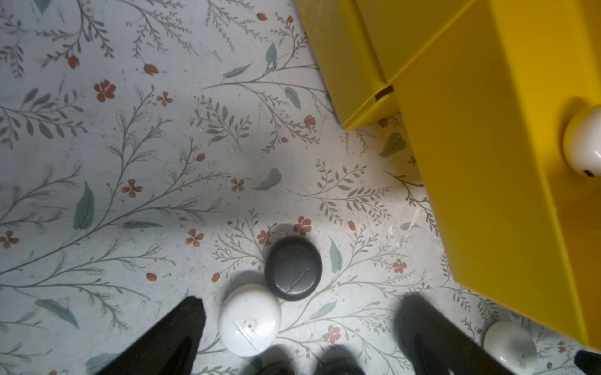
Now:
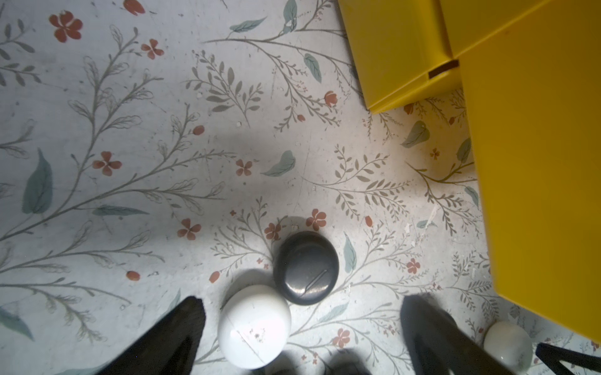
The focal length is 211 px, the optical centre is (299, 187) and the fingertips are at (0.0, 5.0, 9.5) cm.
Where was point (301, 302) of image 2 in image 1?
[288, 297]
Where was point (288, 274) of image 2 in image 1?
[276, 273]
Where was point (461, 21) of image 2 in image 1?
[386, 56]
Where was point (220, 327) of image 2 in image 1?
[220, 320]
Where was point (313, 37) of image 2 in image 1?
[292, 73]
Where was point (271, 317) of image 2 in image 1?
[262, 310]
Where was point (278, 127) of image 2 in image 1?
[265, 149]
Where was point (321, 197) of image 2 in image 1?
[306, 206]
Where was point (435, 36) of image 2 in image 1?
[372, 67]
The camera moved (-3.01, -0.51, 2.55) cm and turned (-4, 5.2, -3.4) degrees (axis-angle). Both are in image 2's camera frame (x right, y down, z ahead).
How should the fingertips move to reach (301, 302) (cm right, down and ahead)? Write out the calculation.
In image 1: (288, 297)
Lens distortion: small
With the camera's turn undone = (288, 297) rotated by (4, -5.2, 3.4) degrees = (263, 279)
Disparity in x = 263 − 301 = -38 px
Pixels from centre = 263 − 299 = -36 px
Depth = (focal length × move right − pixels from centre × move ahead) ÷ disparity = (211 × (-3.01) − (-36) × 2.55) ÷ (-38) = (-635.11 − (-91.8)) ÷ (-38) = -543.31 ÷ (-38) = 14.3 cm
Right of the camera ≈ 0.1 cm
Down from the camera ≈ 7.3 cm
Offset = (right, down, depth) − fingertips = (0.1, 7.3, 14.3) − (0.0, 5.0, 9.5) = (0.1, 2.3, 4.8) cm
Would the fingertips close on that exact spot? no
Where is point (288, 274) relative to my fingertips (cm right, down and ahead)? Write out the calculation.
In image 1: (276, 273)
Lens distortion: small
With the camera's turn undone = (276, 273) rotated by (4, -5.2, 3.4) degrees = (253, 255)
Disparity in x = 253 − 288 = -35 px
Pixels from centre = 253 − 299 = -46 px
Depth = (focal length × move right − pixels from centre × move ahead) ÷ disparity = (211 × (-3.01) − (-46) × 2.55) ÷ (-35) = (-635.11 − (-117.3)) ÷ (-35) = -517.81 ÷ (-35) = 14.8 cm
Right of the camera ≈ -0.8 cm
Down from the camera ≈ 5.7 cm
Offset = (right, down, depth) − fingertips = (-0.8, 5.7, 14.8) − (0.0, 5.0, 9.5) = (-0.8, 0.7, 5.3) cm
Would the fingertips close on that exact spot? no
